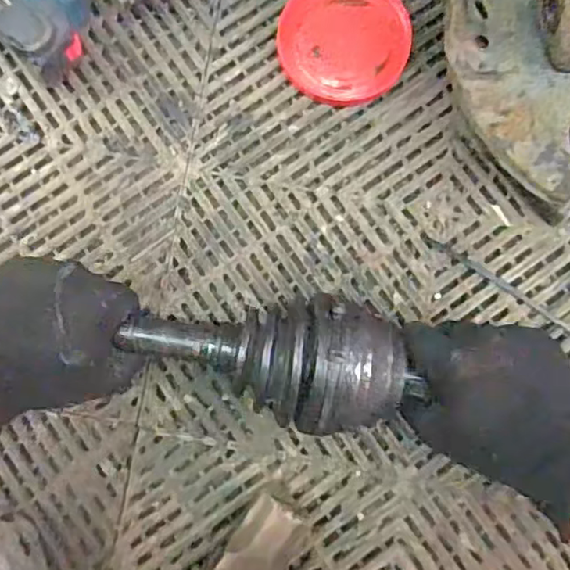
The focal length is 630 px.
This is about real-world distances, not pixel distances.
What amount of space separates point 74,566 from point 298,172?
0.336 m

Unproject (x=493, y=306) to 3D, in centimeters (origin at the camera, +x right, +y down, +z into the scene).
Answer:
(15.6, 1.4, 49.0)

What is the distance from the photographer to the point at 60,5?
40.5cm

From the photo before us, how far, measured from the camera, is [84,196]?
0.478 m

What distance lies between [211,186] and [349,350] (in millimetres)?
181

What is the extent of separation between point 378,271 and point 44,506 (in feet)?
0.999

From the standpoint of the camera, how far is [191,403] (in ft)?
1.582

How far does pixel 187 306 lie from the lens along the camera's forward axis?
482 mm

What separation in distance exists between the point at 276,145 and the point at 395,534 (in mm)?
302

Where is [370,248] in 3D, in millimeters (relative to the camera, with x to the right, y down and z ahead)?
(65, -30, 488)

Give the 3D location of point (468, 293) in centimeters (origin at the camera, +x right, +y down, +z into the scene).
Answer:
(13.8, 0.4, 49.0)

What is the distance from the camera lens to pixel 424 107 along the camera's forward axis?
0.490m

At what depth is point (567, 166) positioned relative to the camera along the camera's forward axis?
39.5cm

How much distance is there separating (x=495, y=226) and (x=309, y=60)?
0.630 feet

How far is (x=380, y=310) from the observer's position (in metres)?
0.488

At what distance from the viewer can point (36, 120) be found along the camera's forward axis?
1.546ft

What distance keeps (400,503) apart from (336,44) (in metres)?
0.350

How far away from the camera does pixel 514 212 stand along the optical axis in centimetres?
49.1
